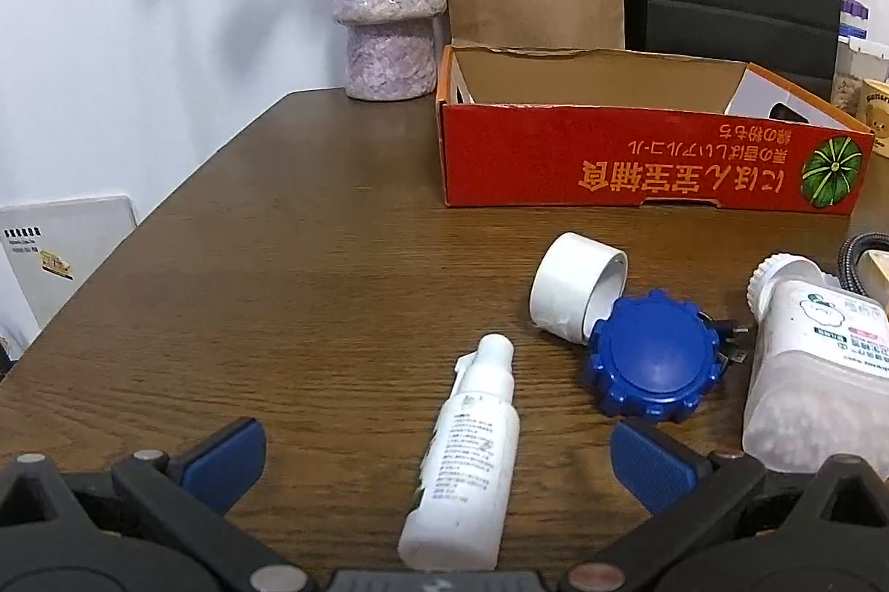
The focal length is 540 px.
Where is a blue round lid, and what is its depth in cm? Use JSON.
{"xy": [654, 362], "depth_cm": 18.8}
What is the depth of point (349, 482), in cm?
18.3
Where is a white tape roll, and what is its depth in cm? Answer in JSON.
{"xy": [581, 273], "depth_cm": 21.4}
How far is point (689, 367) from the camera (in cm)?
18.5
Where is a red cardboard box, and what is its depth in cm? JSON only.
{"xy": [589, 126], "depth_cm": 31.3}
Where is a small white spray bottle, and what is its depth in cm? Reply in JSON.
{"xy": [452, 529], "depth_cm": 13.8}
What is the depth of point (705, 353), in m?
0.19
